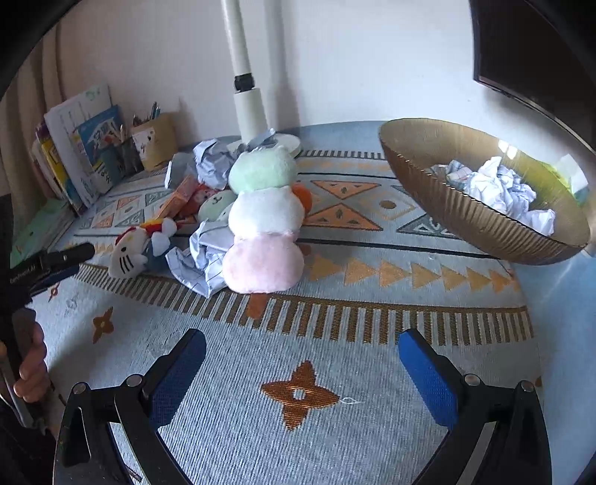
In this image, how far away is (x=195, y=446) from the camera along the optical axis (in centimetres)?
9.6

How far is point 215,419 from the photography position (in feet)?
0.357

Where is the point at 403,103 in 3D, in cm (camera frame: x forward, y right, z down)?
(30.5, 18.1, -28.5)

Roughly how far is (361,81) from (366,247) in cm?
32.3

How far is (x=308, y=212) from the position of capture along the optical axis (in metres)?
0.211

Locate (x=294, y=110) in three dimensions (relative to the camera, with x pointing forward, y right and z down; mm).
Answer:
(363, -12, -288)

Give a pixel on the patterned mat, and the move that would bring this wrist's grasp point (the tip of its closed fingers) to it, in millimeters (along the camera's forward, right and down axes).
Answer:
[238, 418], offset (-19, -38, 54)

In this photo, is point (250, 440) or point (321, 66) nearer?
point (250, 440)

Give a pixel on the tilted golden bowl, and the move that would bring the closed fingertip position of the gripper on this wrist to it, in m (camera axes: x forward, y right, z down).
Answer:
[481, 224], offset (-0.013, 0.118, -0.063)

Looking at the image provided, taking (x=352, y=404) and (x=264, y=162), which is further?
(x=264, y=162)

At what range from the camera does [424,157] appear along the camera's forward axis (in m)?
0.248

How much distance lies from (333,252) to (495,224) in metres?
0.129

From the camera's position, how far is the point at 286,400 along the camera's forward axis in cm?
11.6

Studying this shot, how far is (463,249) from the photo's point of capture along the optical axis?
17.5 centimetres

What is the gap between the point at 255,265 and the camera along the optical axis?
140 mm

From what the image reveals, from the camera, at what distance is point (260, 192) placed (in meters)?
0.157

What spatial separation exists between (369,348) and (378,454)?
68 millimetres

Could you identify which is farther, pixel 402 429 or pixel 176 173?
pixel 176 173

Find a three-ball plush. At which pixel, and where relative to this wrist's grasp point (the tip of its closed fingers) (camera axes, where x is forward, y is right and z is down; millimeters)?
[261,220], offset (19, -27, -65)

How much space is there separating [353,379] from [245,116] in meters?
0.385
